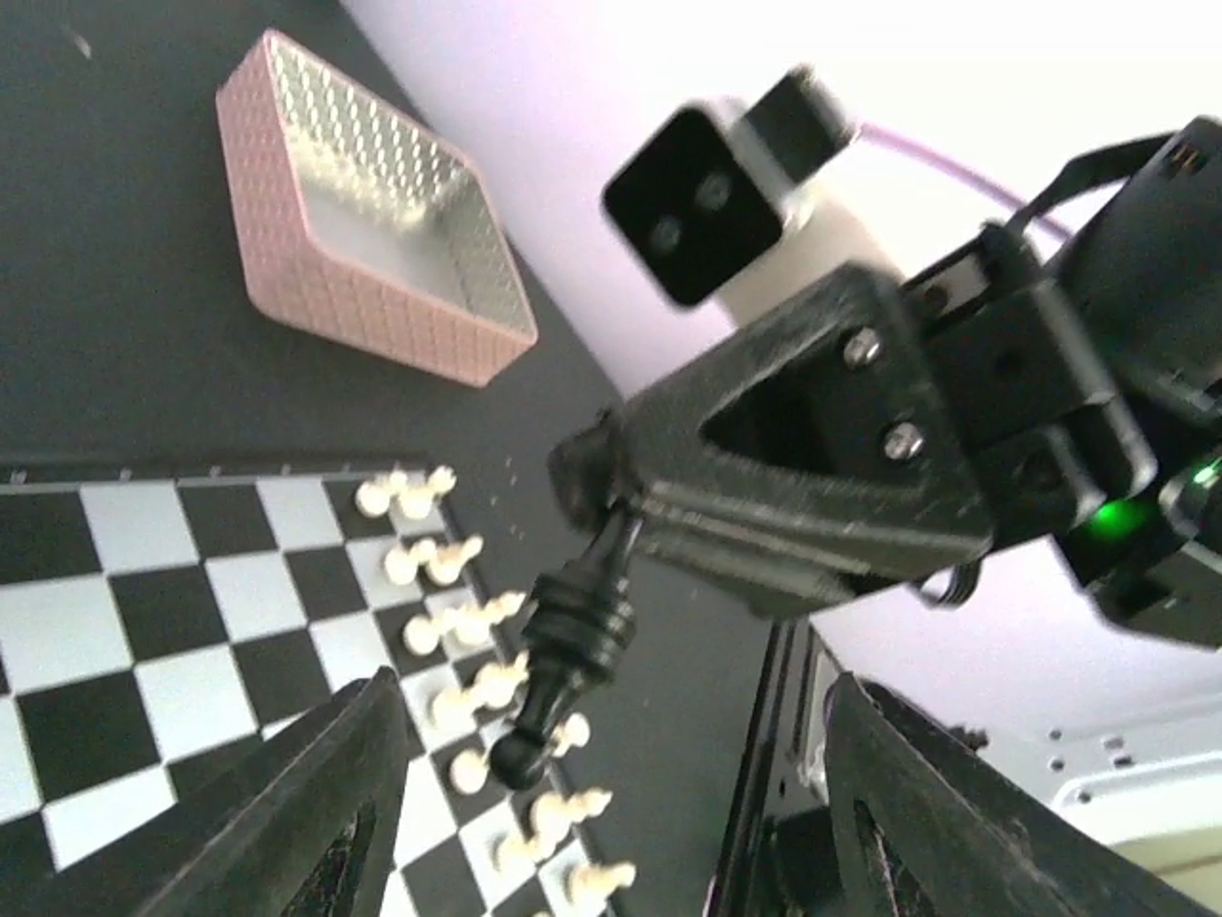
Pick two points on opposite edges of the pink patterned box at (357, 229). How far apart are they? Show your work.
Real size ≈ 20.4 cm
Edge pixels: (221, 140), (531, 343)
Size in the image = √((531 − 221)² + (343 − 140)²) = 371 px
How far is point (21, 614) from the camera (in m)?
0.213
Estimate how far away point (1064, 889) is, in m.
0.050
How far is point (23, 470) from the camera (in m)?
0.234
